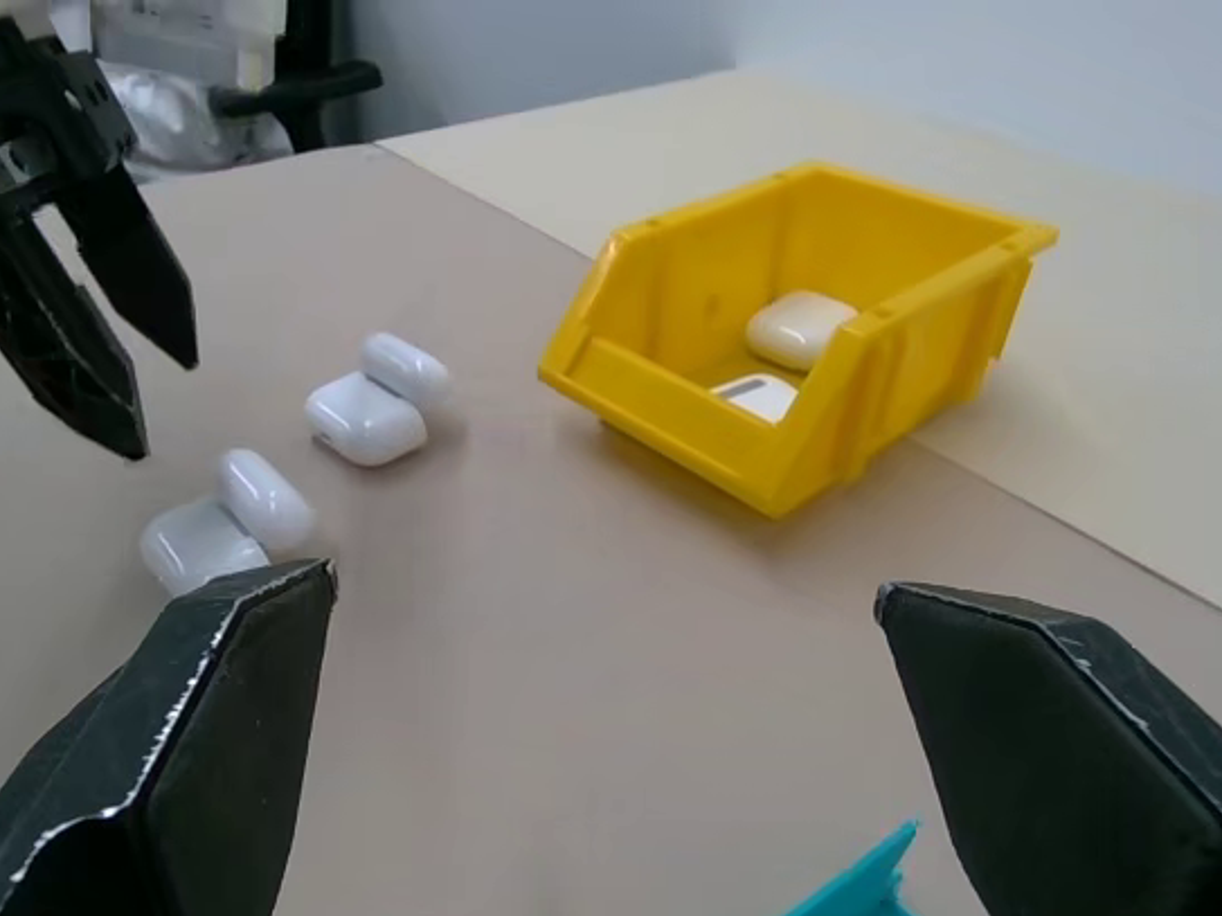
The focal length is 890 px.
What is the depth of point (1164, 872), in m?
0.060
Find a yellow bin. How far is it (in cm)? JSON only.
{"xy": [894, 361], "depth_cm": 29.5}
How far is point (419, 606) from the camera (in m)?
0.287
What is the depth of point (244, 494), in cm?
28.7
